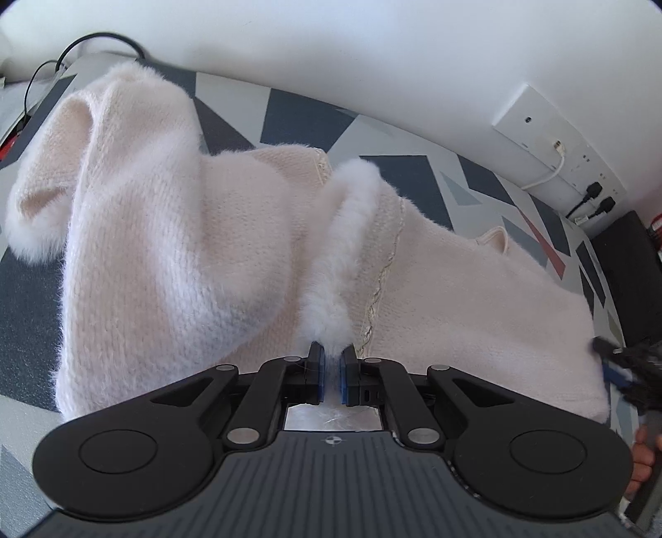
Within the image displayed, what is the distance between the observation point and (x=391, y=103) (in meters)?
0.342

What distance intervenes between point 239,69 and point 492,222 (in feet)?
1.163

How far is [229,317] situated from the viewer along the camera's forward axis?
115 mm

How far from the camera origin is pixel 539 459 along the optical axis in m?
0.045

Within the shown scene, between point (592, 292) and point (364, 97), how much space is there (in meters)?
0.512

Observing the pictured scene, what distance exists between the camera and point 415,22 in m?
0.245

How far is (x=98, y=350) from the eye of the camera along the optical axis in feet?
0.287

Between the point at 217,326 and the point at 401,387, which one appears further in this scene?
the point at 217,326

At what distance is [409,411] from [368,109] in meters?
0.371

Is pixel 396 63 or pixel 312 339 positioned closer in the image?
pixel 312 339

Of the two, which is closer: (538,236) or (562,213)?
(538,236)

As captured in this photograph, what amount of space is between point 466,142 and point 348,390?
0.413 meters

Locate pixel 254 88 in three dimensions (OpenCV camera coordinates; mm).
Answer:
(-88, -210, 298)

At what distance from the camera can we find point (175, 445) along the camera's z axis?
0.173 ft

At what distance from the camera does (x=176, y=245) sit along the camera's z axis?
0.370ft

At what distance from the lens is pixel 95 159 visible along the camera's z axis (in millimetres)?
119

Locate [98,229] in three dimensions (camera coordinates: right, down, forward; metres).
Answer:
(-0.098, -0.019, 0.102)

